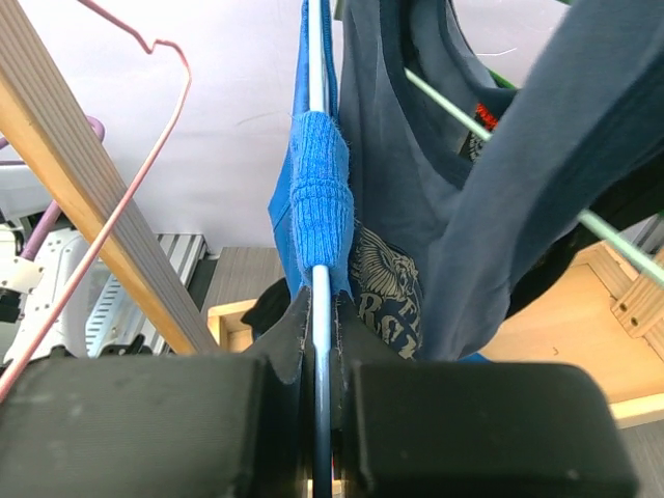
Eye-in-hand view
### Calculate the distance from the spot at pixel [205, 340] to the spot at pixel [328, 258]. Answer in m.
0.317

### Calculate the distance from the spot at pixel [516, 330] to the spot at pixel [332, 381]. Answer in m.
0.513

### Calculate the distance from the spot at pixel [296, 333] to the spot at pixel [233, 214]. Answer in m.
0.583

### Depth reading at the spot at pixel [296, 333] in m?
0.098

